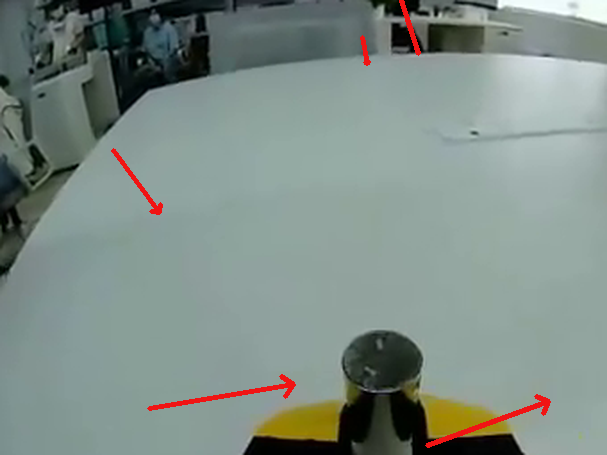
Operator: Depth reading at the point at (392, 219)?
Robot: Maybe 258 millimeters.
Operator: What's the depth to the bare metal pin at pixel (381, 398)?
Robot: The camera is 85 millimeters from the bare metal pin at pixel (381, 398).
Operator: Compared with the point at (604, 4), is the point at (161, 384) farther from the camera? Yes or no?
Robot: no
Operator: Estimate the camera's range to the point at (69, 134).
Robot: The point at (69, 134) sits about 2541 millimeters away.
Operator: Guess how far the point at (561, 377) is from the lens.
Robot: Its depth is about 135 millimeters.
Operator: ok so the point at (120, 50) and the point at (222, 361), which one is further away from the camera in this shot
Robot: Probably the point at (120, 50).
